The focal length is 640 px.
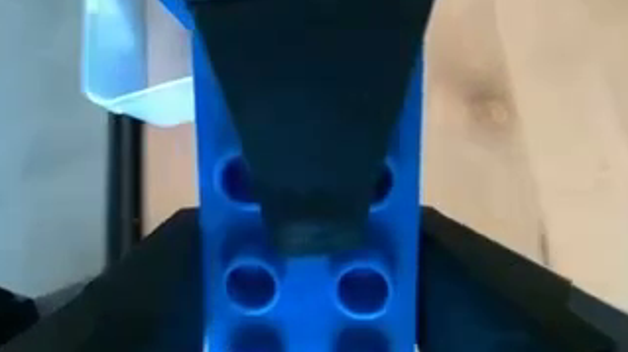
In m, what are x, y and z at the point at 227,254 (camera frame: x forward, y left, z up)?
(0.097, 0.013, -0.012)

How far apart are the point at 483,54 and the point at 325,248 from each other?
1.038 ft

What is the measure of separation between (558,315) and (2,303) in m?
1.136

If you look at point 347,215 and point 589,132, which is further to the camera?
point 589,132

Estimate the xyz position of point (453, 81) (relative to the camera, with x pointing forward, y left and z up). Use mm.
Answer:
(384, -80, 56)

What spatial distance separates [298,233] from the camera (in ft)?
0.298

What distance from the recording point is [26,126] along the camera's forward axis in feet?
4.622

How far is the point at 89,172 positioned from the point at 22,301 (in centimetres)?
31.8

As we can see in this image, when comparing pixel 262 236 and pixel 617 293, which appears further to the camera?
pixel 617 293

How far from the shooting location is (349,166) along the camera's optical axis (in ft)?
0.269

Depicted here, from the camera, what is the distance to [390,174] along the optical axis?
0.303 ft

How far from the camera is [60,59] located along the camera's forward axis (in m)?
1.436

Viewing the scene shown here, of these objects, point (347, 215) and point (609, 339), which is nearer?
point (609, 339)

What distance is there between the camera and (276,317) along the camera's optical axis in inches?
3.90

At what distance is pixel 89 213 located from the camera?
4.250 feet

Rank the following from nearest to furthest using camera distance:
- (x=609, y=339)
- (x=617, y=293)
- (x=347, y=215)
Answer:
(x=609, y=339) < (x=347, y=215) < (x=617, y=293)

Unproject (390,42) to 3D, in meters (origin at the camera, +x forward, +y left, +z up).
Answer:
(0.069, -0.008, 0.014)

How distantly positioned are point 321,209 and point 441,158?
11.65 inches

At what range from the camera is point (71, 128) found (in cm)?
137.2

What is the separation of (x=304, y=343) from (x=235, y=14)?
0.054 m

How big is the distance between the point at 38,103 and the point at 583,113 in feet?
4.347

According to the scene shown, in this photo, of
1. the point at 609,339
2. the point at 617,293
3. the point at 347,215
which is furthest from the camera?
the point at 617,293

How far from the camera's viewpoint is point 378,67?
7.2 cm
